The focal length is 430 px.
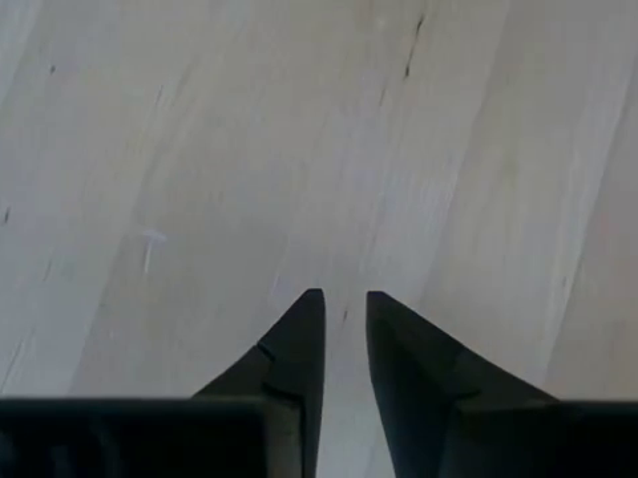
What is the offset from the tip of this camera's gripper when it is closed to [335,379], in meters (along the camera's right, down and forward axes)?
(-0.003, 0.025, 0.024)

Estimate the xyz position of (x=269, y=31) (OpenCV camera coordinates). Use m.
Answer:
(-0.016, -0.067, 0.137)

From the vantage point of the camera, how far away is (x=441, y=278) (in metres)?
0.139

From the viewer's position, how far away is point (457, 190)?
0.141 metres

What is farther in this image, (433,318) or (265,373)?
(433,318)

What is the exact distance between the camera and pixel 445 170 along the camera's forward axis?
0.141 m

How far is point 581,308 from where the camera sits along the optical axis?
0.143 meters

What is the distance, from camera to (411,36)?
142 millimetres

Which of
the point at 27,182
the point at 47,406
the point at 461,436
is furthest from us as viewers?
the point at 27,182

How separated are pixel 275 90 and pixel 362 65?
2.9 centimetres

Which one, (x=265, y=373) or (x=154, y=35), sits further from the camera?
(x=154, y=35)

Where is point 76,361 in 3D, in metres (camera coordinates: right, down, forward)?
(-0.072, 0.037, 0.126)

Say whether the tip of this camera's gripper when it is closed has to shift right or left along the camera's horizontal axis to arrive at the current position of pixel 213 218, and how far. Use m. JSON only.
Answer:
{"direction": "left", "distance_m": 0.040}

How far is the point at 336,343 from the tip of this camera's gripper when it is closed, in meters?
0.029

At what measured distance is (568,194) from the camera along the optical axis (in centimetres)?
14.5

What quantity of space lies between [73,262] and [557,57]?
0.170m

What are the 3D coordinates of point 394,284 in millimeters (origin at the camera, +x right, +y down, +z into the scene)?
(24, 15, 137)

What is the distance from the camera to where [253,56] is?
0.446ft

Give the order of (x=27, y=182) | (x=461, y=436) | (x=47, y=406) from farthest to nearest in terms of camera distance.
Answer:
1. (x=27, y=182)
2. (x=461, y=436)
3. (x=47, y=406)

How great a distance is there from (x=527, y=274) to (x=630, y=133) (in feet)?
0.201

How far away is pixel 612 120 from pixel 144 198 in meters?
0.157

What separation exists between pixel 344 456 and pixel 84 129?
12.9 centimetres

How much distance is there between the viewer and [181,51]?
0.438ft

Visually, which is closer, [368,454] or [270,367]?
[270,367]

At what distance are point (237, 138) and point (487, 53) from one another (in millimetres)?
88

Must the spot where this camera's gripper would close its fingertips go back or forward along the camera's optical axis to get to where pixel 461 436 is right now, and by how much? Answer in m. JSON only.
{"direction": "back", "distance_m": 0.053}

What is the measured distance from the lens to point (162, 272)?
13.0 centimetres
